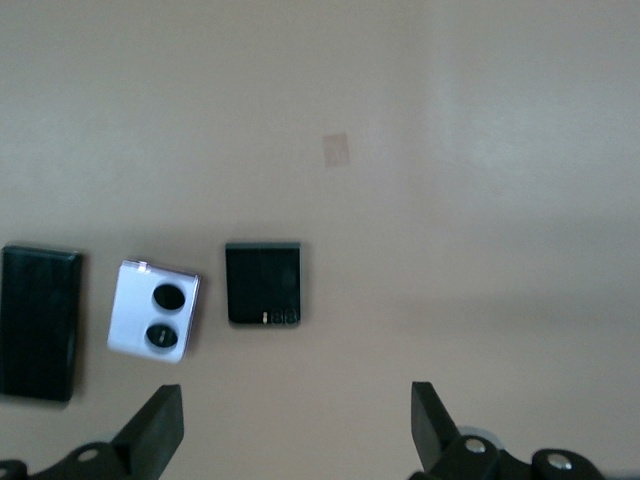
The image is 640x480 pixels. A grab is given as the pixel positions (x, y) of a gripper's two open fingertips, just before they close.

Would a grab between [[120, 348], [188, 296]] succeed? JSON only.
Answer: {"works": false, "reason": "finger_hits_object"}

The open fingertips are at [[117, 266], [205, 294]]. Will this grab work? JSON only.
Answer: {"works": true}

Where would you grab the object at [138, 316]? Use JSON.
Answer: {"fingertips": [[111, 299], [201, 319]]}

